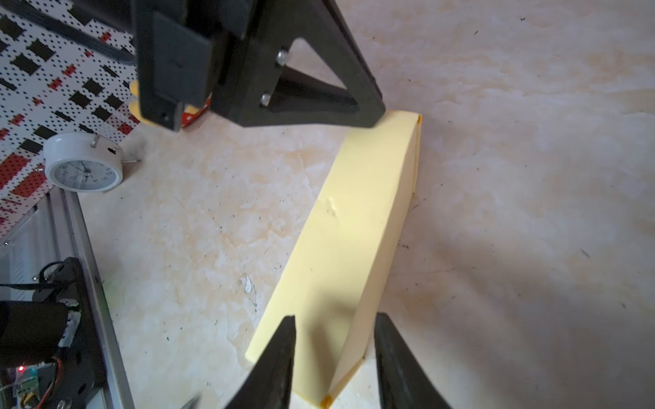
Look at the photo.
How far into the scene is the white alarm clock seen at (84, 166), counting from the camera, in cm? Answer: 34.3 cm.
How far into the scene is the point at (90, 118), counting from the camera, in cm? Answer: 43.6 cm.
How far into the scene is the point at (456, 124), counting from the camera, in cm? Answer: 24.0 cm.
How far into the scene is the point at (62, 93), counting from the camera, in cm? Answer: 39.8 cm.
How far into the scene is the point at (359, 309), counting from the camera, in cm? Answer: 11.3 cm.
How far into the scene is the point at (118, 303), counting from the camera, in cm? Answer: 28.6 cm.
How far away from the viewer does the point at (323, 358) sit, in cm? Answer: 10.1 cm.
